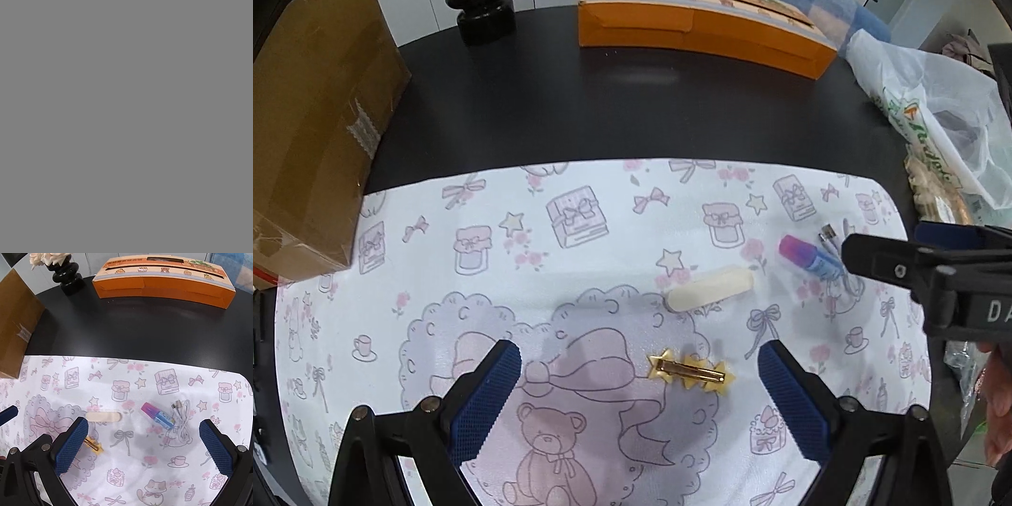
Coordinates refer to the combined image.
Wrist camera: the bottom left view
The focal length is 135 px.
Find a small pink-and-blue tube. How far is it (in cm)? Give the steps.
Location: (157, 416)
Edges: (143, 405), (173, 426)
Span in the image = √((173 - 143)² + (426 - 405)²) = 37 px
Physical span ≈ 5.7 cm
Distance from the camera = focal length × physical span / span in the image = 135 × 5.7 / 37 = 20.8 cm
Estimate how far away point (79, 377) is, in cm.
24.4
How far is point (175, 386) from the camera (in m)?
0.22
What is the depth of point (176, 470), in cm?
18.5
